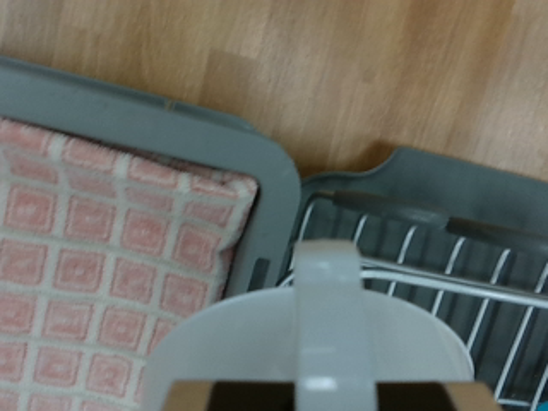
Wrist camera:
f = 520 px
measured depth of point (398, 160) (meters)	0.315
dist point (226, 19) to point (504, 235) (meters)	0.190
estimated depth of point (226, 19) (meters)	0.300
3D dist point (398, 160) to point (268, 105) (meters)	0.085
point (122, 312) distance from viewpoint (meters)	0.226
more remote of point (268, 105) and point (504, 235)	point (268, 105)
